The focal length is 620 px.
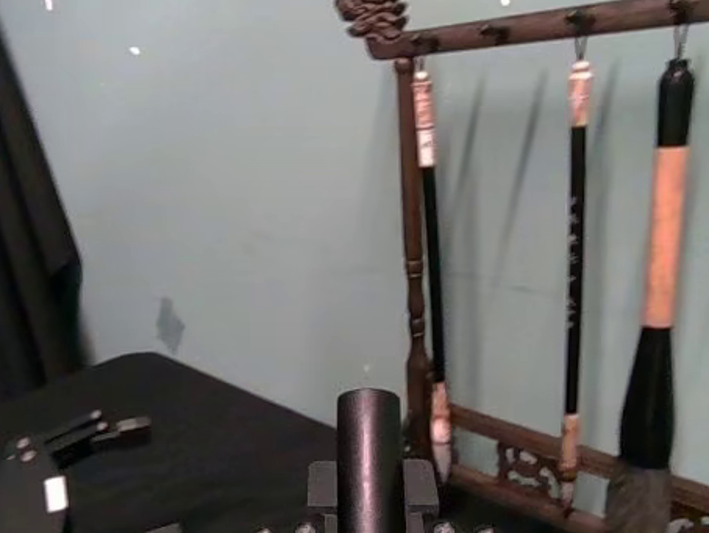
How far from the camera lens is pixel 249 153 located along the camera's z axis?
57.5 cm

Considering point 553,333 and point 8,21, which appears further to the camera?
point 8,21

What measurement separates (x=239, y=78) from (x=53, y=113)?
39.5cm

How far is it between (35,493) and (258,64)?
378mm

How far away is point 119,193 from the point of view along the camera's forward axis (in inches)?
29.91

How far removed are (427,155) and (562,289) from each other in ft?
0.437

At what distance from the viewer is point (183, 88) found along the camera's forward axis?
0.615 metres

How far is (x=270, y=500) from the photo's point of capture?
496mm

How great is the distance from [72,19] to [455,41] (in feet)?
1.887

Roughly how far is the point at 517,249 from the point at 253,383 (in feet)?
1.234

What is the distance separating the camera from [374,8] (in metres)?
0.359

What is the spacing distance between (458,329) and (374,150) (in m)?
0.150

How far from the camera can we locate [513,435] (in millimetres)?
377

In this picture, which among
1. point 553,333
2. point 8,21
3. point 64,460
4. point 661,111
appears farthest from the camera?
point 8,21

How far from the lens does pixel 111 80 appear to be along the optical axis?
0.699 m

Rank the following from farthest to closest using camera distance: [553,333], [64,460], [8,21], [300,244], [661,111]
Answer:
[8,21] > [300,244] > [553,333] > [64,460] > [661,111]

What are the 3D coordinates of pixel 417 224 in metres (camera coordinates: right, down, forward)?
(0.038, -0.025, 0.371)

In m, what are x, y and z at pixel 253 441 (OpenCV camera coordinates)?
(-0.097, 0.168, 0.583)

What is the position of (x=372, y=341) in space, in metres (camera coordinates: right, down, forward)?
(0.015, 0.065, 0.534)

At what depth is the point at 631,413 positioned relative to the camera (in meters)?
0.295

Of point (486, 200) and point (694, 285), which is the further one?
point (486, 200)

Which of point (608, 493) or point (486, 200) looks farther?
point (486, 200)

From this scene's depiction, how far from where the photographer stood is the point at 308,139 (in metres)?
0.519
